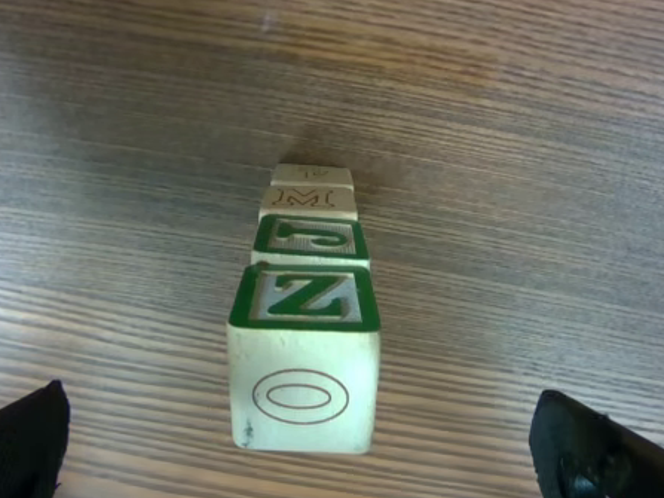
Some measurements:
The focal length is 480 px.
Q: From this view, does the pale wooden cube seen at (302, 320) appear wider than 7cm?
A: no
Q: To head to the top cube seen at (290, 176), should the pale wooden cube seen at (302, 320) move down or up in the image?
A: up
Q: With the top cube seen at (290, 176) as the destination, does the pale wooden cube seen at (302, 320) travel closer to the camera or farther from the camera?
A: farther
